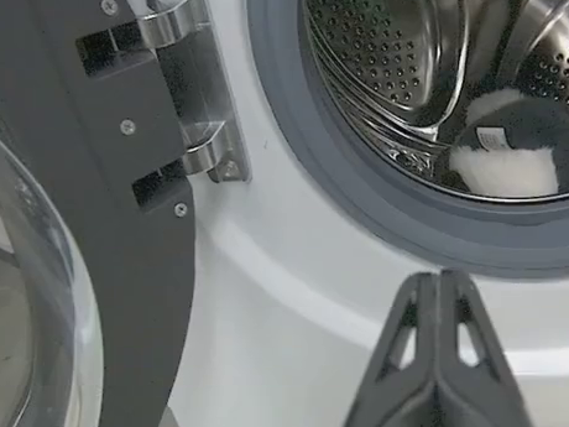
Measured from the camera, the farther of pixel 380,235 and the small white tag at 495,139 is the small white tag at 495,139.
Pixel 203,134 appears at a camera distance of 39cm.
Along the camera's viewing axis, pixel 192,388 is 52cm out.
